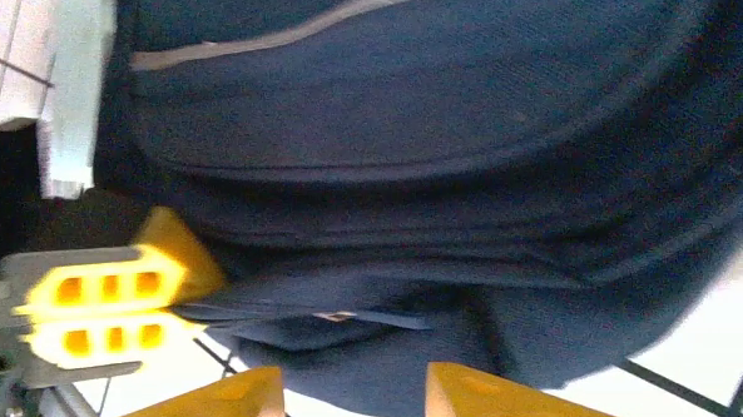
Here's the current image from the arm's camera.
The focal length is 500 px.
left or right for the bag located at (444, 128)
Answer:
For the bag located at (444, 128), it's right.
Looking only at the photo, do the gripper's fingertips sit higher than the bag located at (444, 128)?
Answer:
No.
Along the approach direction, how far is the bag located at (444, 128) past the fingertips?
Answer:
Looks like 0.06 m.
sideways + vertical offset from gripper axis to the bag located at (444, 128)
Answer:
Move 0.03 m to the right and 0.03 m up.
